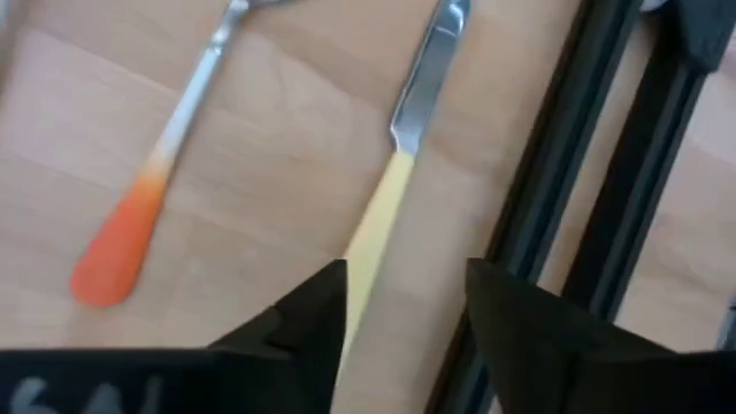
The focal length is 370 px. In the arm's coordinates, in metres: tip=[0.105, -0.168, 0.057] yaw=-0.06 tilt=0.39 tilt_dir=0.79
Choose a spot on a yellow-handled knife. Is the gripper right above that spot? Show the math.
Yellow-handled knife: pixel (380, 219)
Where the gripper would land: (357, 240)
Error right in the image ≈ 0.010 m
Error up in the image ≈ 0.010 m
Image right, in the arm's axes = (cos(yaw), sin(yaw)) = (cos(-0.06), sin(-0.06)) = (0.998, -0.060)
Image up, in the arm's axes = (-sin(yaw), cos(yaw)) = (0.060, 0.998)
Move = error right * image right + error up * image up = 0.010 * (0.998, -0.060) + 0.010 * (0.060, 0.998) = (0.011, 0.009) m
Goal = tip + move = (0.105, -0.168) + (0.011, 0.009) = (0.116, -0.159) m
Length of the move = sqrt(0.011^2 + 0.009^2) = 0.014 m
Lined up (within 0.02 m)? 0.014 < 0.02, so yes
